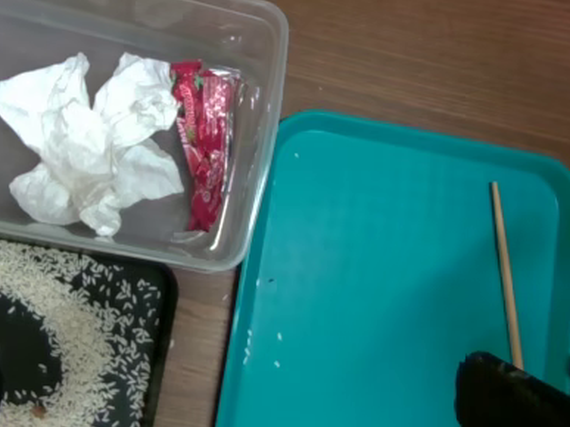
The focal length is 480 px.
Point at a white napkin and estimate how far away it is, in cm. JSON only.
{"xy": [106, 170], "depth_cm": 36.3}
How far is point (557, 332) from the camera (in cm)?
42.5
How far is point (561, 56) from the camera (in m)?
0.465
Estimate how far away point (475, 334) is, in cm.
42.2
